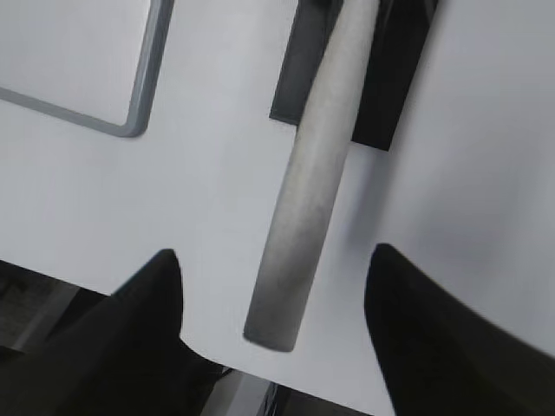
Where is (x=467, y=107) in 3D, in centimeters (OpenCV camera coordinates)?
(11.2, -5.1, 25.5)

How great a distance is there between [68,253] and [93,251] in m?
0.020

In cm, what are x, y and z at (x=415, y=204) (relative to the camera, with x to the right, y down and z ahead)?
(8.7, 0.8, 27.2)

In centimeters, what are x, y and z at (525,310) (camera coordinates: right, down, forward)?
(15.8, 7.6, 27.5)

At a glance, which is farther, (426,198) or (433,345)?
(426,198)

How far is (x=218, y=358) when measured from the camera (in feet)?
1.043

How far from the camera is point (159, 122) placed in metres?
0.286

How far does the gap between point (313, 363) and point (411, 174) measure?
15.2 cm

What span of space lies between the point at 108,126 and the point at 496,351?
0.269 meters

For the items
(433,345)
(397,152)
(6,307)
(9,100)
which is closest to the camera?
(433,345)

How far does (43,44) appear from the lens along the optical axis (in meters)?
0.281

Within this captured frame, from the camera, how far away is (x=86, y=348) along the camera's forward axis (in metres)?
0.073

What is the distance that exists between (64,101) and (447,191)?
0.844 feet

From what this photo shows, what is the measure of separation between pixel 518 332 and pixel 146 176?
268 millimetres

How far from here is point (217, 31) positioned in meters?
0.268

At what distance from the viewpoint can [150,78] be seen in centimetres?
27.7

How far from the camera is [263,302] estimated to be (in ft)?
0.456

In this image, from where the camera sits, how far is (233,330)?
0.311 meters

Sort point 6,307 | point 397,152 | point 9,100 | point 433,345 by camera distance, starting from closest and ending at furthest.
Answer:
point 433,345
point 397,152
point 9,100
point 6,307

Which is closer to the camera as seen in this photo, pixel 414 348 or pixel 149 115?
pixel 414 348

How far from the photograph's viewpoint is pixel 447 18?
24.7 cm

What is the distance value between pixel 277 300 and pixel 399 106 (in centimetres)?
16.5

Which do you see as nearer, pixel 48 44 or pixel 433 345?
pixel 433 345
